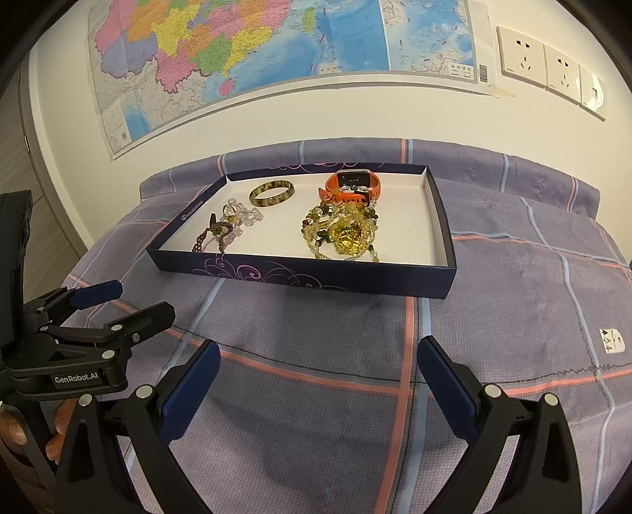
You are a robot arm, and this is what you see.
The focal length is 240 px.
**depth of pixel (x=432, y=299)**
roughly 16.0cm

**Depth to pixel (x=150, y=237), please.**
roughly 29.9cm

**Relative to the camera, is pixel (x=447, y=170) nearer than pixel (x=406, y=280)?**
no

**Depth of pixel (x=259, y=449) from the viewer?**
roughly 10.5cm

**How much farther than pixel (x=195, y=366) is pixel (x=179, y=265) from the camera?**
roughly 14.0cm

